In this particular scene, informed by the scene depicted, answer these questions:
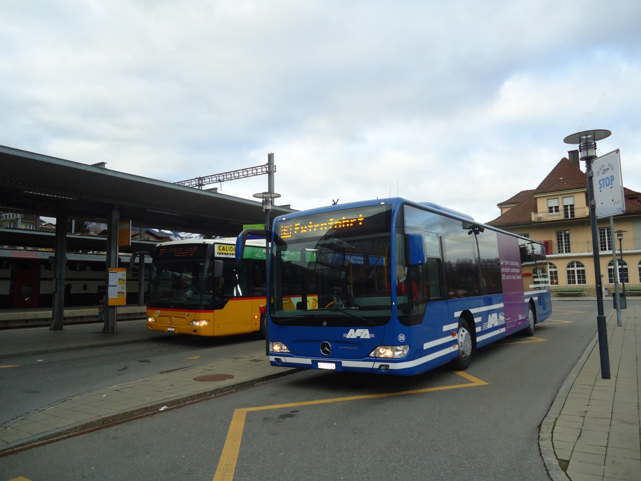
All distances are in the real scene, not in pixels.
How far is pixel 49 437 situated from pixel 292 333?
3.67 m

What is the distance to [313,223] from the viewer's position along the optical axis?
821cm

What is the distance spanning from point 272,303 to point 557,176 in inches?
2069

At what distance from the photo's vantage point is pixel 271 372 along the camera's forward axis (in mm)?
9383

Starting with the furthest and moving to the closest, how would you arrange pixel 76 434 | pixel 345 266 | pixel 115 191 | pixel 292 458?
pixel 115 191 → pixel 345 266 → pixel 76 434 → pixel 292 458

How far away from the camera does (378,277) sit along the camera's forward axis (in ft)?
24.1

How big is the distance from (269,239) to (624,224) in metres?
50.2

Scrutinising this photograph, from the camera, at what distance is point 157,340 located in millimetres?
16531

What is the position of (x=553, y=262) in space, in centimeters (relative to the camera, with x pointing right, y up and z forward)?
(2468, -229, 5106)

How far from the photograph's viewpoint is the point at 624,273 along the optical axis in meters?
48.6

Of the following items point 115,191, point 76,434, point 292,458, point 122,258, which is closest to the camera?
point 292,458

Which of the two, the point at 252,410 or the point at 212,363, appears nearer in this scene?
the point at 252,410

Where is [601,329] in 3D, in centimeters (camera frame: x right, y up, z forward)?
(472, -150, 809)

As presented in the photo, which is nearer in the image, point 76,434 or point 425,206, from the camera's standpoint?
point 76,434

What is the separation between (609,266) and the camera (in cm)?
4831

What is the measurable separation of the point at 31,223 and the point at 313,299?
67191 mm

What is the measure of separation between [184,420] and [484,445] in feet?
12.5

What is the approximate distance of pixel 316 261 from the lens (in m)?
7.98

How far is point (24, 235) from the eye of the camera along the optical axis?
29.4 metres

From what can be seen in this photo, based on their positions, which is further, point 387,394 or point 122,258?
point 122,258

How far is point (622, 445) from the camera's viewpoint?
4.92 meters

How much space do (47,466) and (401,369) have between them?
457 cm

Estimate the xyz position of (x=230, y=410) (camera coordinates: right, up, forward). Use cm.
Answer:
(-129, -244, 689)
